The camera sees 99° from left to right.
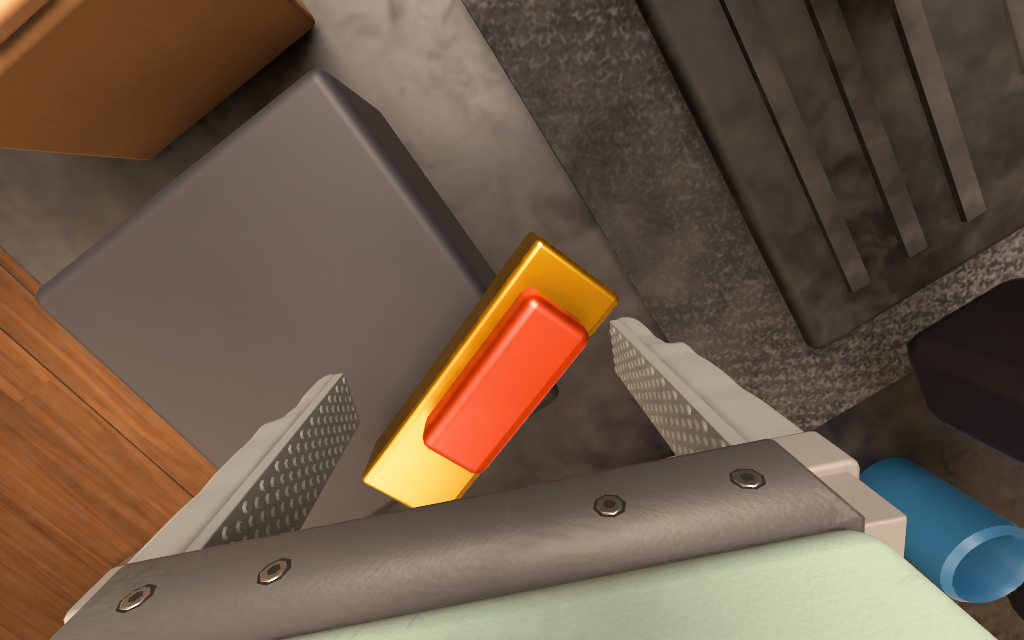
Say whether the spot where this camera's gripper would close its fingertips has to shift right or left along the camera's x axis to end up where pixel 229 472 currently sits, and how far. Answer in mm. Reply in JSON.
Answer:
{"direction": "left", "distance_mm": 63}

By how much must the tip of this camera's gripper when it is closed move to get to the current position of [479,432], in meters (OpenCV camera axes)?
(-0.003, 0.030, 0.018)

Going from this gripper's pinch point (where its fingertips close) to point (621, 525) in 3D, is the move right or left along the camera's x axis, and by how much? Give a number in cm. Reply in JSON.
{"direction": "right", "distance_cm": 2.8}

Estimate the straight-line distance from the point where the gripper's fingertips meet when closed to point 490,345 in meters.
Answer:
0.015

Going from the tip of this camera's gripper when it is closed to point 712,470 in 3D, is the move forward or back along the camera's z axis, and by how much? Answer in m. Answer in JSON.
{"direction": "back", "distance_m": 0.116}

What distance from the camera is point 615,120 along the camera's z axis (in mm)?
328

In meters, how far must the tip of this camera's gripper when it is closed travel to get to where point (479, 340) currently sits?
0.032

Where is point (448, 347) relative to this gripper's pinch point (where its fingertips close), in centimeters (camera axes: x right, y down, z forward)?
(-2.2, -0.7, 5.4)

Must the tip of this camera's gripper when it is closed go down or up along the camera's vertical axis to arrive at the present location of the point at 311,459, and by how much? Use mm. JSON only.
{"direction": "down", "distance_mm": 22}

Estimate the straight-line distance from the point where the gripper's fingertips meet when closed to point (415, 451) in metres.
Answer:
0.075

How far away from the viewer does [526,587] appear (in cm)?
5.5

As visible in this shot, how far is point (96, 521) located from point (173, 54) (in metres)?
1.597

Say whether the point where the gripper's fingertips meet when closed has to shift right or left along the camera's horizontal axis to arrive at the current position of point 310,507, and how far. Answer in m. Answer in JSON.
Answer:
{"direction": "left", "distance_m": 0.050}

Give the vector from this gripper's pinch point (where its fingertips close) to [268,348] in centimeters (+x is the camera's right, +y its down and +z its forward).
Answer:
(-12.3, -0.6, 6.0)

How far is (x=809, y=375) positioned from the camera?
0.401 meters

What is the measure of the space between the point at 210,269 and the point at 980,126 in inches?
21.12

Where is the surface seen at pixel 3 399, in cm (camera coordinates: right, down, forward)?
(-131.3, 20.5, 113.1)

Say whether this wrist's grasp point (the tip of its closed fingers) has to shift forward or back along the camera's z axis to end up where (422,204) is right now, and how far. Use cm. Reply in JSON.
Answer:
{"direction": "forward", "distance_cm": 4.7}

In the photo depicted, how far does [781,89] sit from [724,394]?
30.5 cm

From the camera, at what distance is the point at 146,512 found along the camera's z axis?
1253mm
